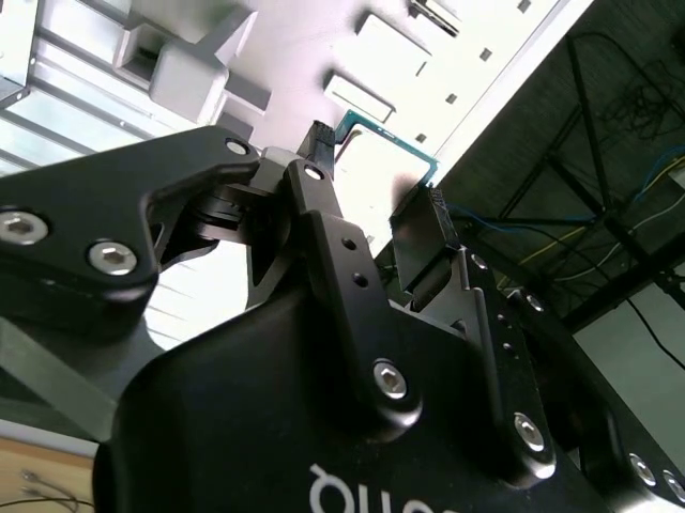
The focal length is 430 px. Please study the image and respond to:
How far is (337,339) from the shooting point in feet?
0.234

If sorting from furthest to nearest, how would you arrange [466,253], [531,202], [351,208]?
[531,202] → [351,208] → [466,253]

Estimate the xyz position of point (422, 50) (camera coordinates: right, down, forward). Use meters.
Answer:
(0.060, -0.148, 0.306)

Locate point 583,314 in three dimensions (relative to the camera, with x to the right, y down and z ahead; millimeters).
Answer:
(730, 179, 1262)

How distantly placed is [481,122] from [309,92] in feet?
0.477

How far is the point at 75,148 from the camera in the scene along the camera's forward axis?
0.359 m

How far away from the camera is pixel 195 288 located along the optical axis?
1.523ft

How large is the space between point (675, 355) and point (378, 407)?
136.6 cm

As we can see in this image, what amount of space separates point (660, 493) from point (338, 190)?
0.386 feet

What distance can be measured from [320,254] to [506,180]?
136.2cm

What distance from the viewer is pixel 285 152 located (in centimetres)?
13.2

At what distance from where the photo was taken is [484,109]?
35.0 cm

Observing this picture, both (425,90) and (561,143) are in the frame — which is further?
(561,143)

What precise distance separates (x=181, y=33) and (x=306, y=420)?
0.321 m

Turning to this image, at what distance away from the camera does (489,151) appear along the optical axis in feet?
4.144

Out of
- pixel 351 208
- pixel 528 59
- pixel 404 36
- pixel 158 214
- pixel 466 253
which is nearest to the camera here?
pixel 158 214

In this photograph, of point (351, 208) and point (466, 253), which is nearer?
point (466, 253)

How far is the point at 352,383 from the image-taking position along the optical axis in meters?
0.065

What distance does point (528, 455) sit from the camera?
70 millimetres

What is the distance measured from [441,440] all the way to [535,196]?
1.421 meters

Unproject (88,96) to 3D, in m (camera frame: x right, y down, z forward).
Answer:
(-0.201, -0.126, 0.334)

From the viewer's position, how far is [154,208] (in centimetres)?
8.3

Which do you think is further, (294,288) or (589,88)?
(589,88)
